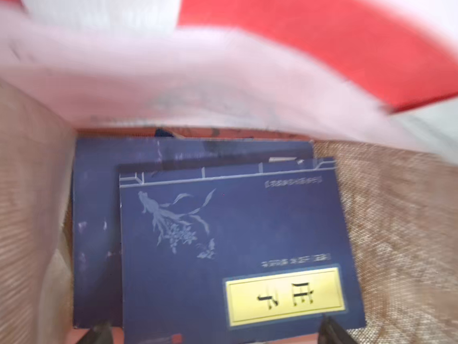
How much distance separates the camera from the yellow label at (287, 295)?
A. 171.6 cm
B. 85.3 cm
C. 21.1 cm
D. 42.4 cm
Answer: C
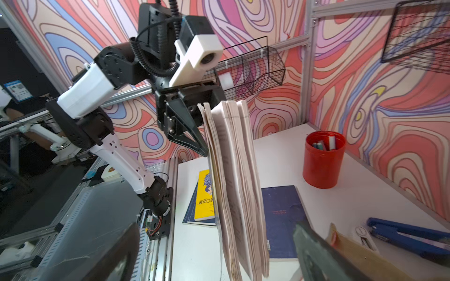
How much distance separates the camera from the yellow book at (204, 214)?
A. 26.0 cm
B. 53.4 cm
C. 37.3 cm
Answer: B
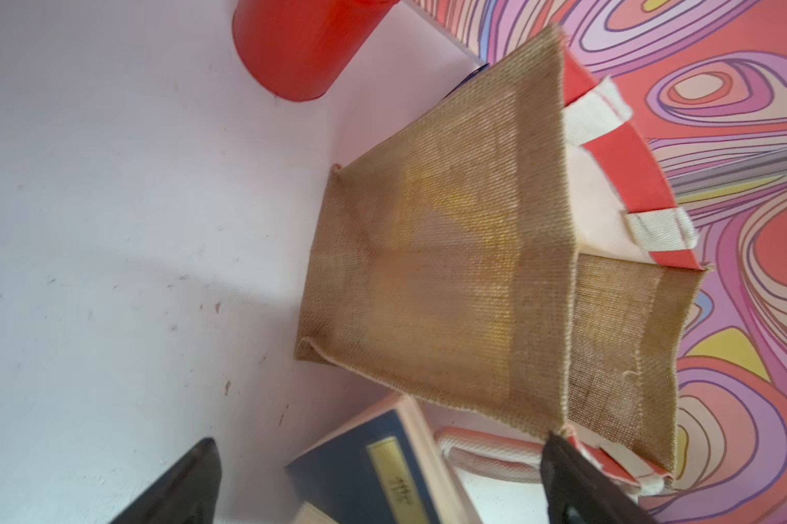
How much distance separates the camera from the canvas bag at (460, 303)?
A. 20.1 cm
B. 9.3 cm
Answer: A
